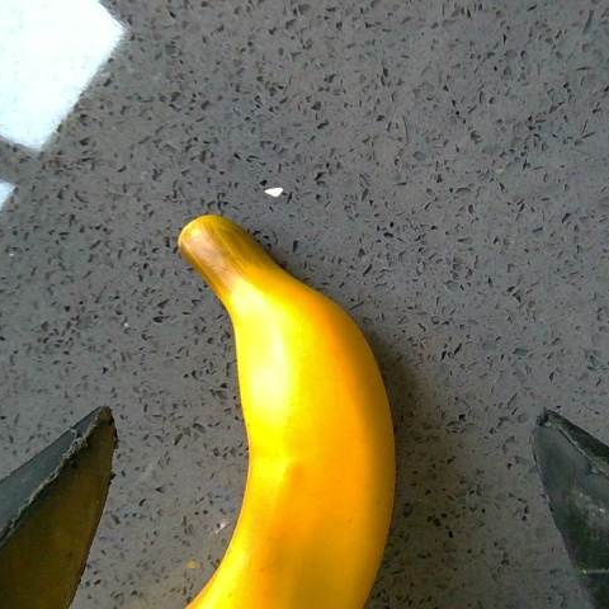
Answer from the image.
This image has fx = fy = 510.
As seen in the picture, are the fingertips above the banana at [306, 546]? Yes.
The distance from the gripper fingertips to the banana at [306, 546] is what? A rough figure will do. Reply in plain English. It measures 33 mm.
